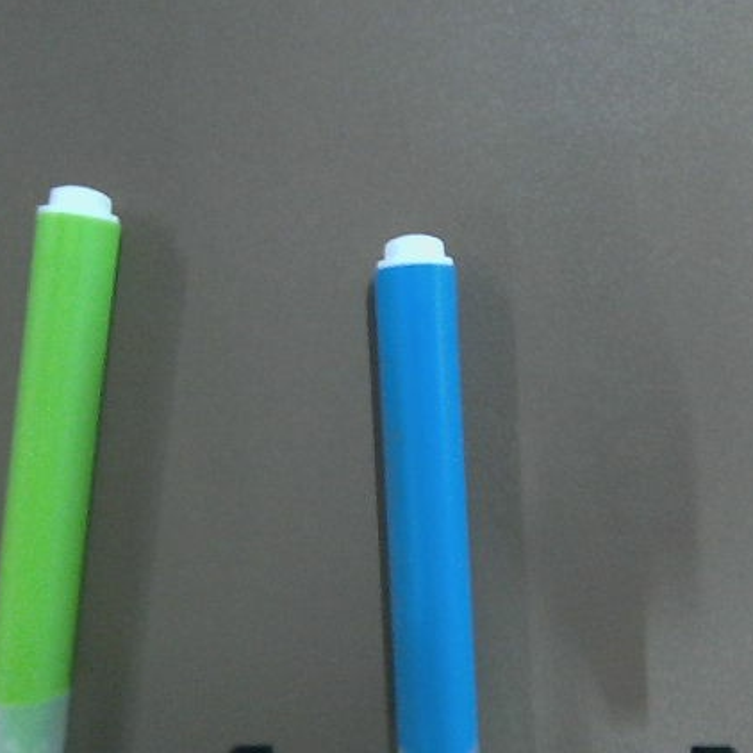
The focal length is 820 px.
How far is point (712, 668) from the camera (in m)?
0.164
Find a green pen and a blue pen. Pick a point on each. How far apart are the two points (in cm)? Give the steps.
Green pen: pixel (75, 231), depth ≈ 15.5 cm
Blue pen: pixel (416, 293), depth ≈ 15.3 cm
Difference across the image ≈ 6.5 cm
Depth difference = 15.5 - 15.3 = 0.2 cm
Total distance = √(difference across the image² + depth difference²) = √(6.5² + 0.2²) = 6.5 cm
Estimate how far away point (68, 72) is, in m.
0.169
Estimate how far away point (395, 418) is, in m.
0.155
